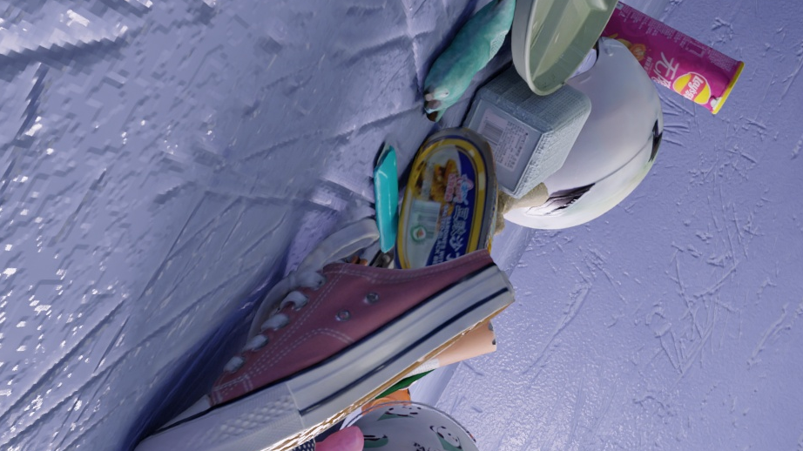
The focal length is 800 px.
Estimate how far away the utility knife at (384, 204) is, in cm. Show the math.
Edges: (384, 143), (388, 251)
Real size across the line of sight ≈ 8.0 cm
Size in the image = sqrt((388 - 384)^2 + (251 - 143)^2) = 108 px
Distance from the camera = focal length * real size / size in the image = 800 * 8.0 / 108 = 59.3 cm
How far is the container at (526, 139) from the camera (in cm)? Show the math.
Edges: (568, 85), (510, 195)
Real size across the line of sight ≈ 11.7 cm
Size in the image = sqrt((568 - 510)^2 + (195 - 85)^2) = 124 px
Distance from the camera = focal length * real size / size in the image = 800 * 11.7 / 124 = 75.5 cm
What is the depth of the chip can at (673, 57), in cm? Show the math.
Edges: (605, 26), (731, 90)
Real size across the line of sight ≈ 17.8 cm
Size in the image = sqrt((731 - 605)^2 + (90 - 26)^2) = 141 px
Distance from the camera = focal length * real size / size in the image = 800 * 17.8 / 141 = 101.0 cm
